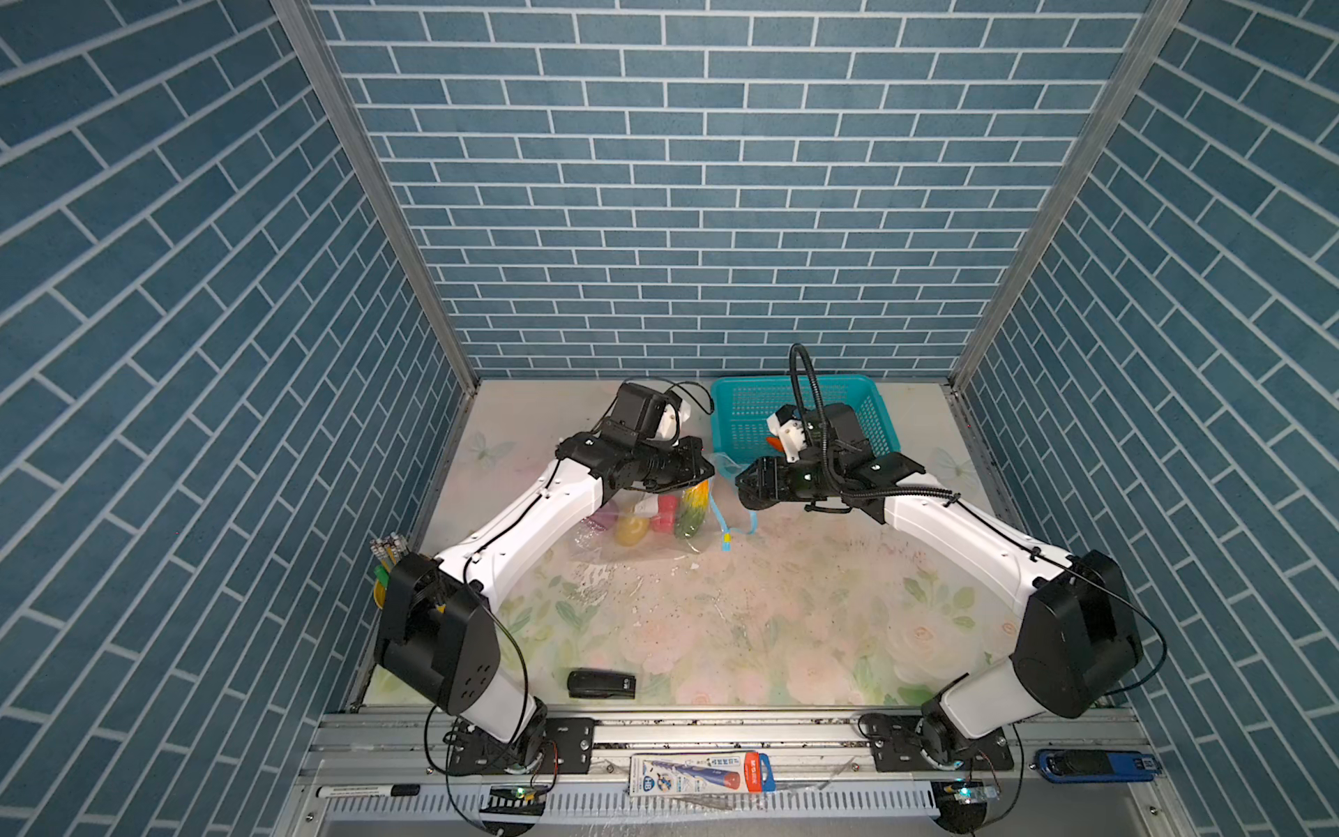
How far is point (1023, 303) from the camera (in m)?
1.04
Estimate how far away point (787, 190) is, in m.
0.92
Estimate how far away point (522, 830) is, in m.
0.69
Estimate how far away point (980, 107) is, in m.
0.82
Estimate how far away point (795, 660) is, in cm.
83.6
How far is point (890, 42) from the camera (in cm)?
74.4
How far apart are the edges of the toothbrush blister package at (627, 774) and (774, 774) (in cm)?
21.0
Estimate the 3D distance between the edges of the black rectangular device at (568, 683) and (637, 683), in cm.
10.4
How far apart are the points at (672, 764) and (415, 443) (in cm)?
76.7
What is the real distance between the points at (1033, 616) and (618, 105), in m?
0.87
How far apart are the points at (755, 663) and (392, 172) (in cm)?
103.4
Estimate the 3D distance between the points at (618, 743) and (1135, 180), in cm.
115.3
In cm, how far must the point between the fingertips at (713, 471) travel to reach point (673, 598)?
25.2
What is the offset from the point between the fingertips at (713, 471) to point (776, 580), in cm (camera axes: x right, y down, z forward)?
11.8, 20.6, 10.8
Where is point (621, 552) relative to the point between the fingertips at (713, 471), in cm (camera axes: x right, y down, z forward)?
-16.4, 16.0, 12.8
